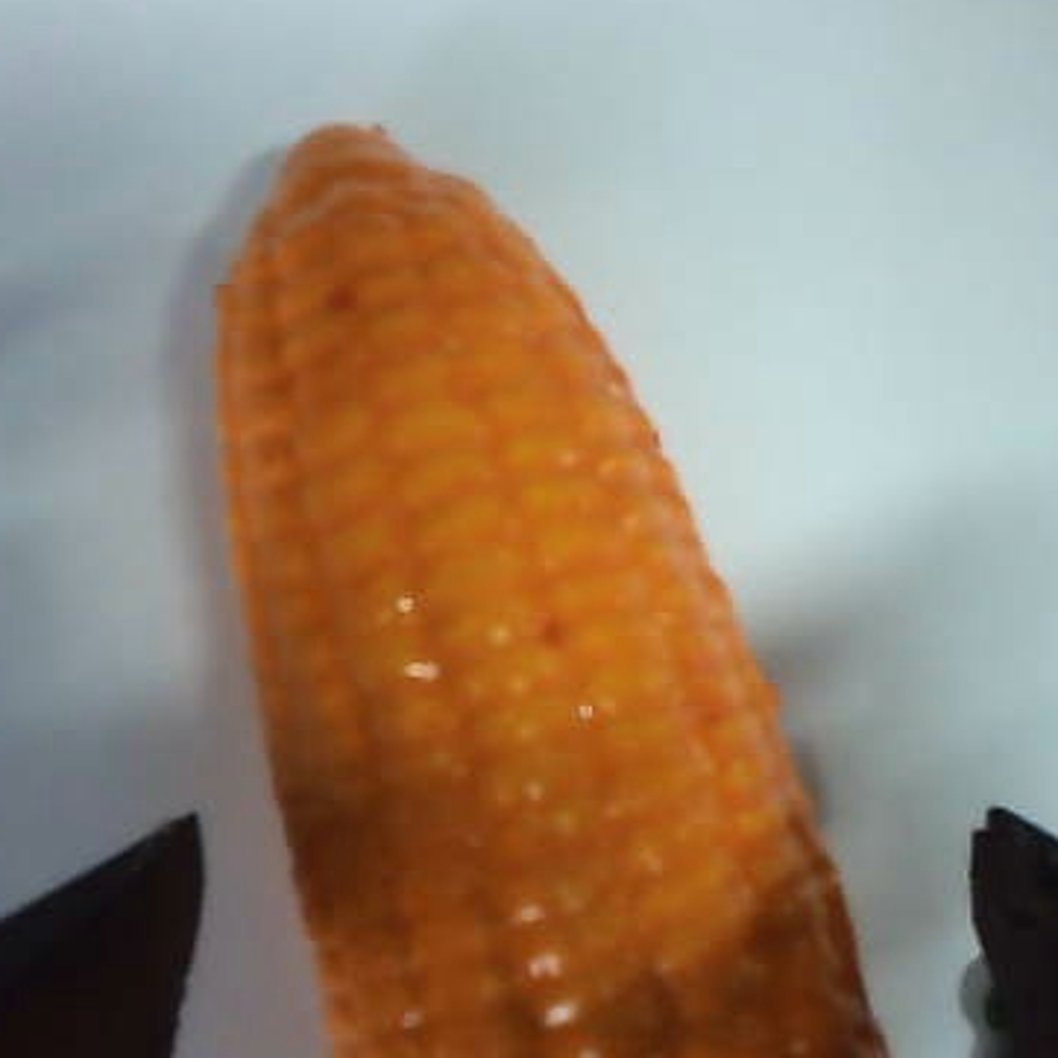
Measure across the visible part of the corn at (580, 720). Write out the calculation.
True size ≈ 4.6 cm
Edge pixels: (282, 800), (761, 673)
Apparent size = √((761 - 282)² + (800 - 673)²) = 496 px
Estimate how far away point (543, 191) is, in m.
0.164
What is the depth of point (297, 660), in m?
0.119
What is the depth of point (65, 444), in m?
0.152
